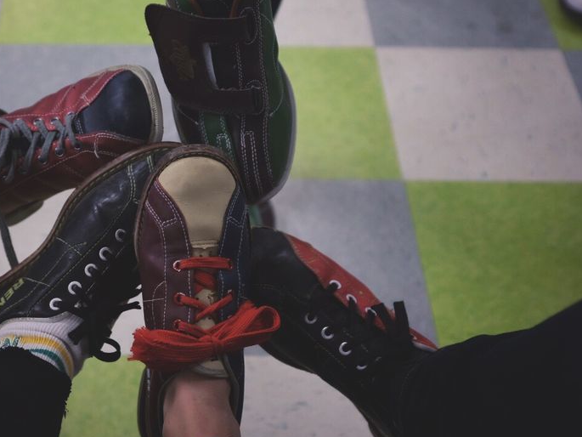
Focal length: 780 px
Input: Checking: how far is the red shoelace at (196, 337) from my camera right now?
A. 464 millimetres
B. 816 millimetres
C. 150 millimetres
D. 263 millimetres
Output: B
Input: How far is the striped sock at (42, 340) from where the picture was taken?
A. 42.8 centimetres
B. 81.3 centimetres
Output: B
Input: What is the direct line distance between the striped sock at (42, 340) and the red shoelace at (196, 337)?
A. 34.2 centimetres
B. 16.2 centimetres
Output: B
